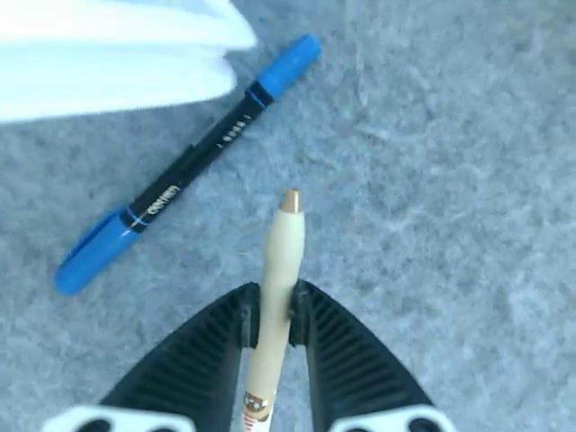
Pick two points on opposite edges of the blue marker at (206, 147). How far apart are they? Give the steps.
Actual size ≈ 14.0 cm
Edge pixels: (56, 287), (318, 44)
Size in the image = √((318 − 56)² + (287 − 44)²) = 357 px
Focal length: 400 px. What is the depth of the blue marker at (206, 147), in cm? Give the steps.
Distance from the camera = focal length × actual size / size in the image = 400 × 14.0 / 357 = 15.7 cm
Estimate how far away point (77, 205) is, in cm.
16.6
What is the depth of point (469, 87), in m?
0.154
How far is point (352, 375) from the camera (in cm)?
9.0
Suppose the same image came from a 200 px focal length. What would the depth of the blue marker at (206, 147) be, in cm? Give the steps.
Distance from the camera = focal length × actual size / size in the image = 200 × 14.0 / 357 = 7.8 cm
